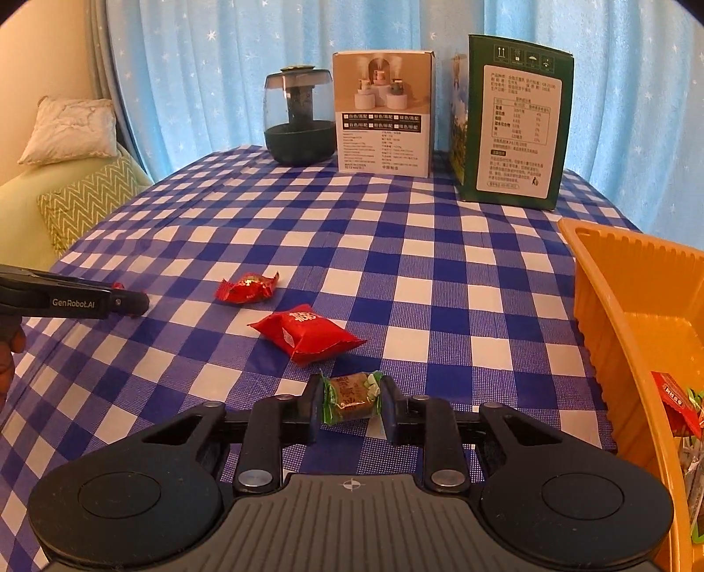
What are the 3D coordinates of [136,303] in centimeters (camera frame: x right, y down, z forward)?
(-16.1, -0.1, 21.1)

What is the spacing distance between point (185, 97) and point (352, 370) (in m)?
1.17

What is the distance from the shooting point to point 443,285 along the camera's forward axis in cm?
24.9

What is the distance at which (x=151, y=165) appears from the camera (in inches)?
44.46

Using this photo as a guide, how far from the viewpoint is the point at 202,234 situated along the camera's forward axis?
1.089ft

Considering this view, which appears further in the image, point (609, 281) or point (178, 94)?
point (178, 94)

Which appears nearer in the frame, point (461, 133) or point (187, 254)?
point (187, 254)

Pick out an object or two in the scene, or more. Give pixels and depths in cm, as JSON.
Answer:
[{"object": "green-wrapped sweet", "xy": [351, 395], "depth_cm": 13.0}]

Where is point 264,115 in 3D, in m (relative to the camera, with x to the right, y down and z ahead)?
(-0.144, -0.319, 0.476)

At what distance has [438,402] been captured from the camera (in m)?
0.09

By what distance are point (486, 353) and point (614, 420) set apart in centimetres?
9.6

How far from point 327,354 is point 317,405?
3.14 inches

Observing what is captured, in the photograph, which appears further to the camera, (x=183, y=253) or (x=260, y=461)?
(x=183, y=253)

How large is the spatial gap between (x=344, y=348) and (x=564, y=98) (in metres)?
0.35

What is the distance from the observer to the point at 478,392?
6.94 inches

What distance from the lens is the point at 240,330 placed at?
22.4 centimetres

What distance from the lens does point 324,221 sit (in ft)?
1.09

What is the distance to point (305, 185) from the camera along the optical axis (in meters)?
0.42
